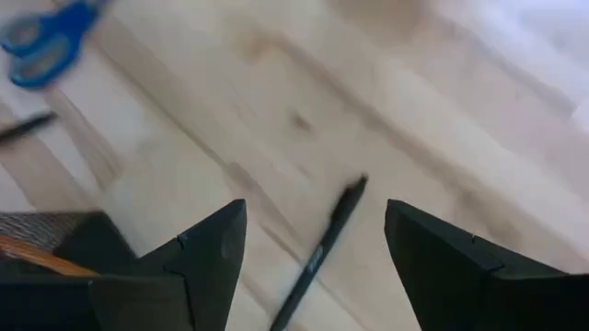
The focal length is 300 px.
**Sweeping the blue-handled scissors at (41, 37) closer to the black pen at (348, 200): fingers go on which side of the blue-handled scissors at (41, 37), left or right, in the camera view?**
left

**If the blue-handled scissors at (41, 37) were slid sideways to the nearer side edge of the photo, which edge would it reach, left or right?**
left

